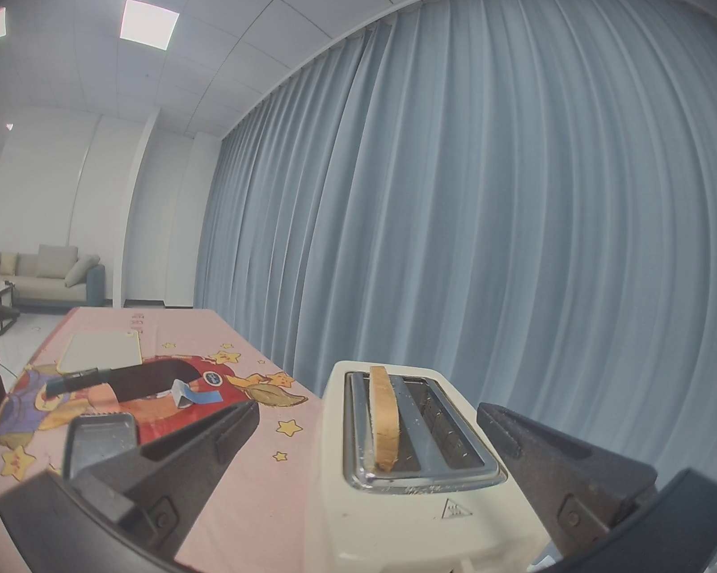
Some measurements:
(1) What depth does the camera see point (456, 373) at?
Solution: ~70.0 centimetres.
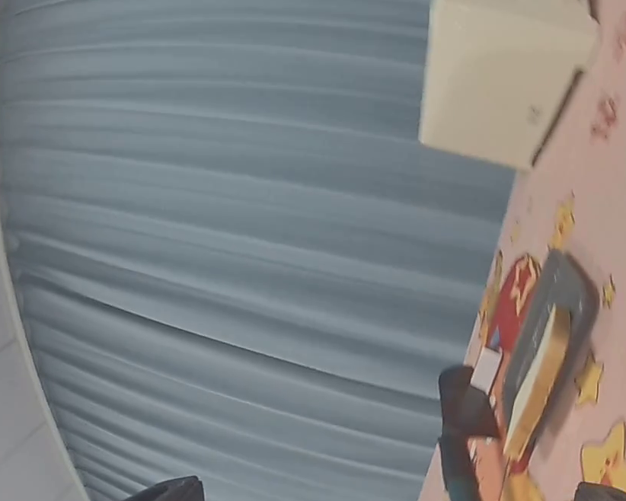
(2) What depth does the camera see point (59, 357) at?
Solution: ~194.9 centimetres.
